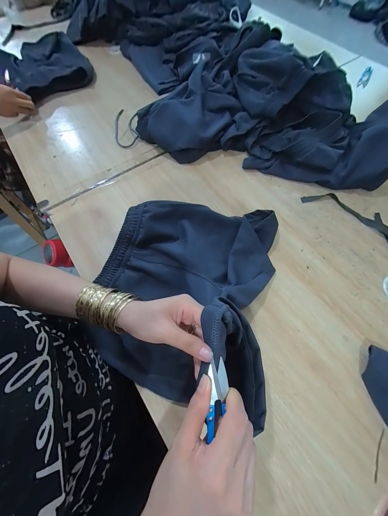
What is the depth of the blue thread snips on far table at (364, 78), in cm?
67.5
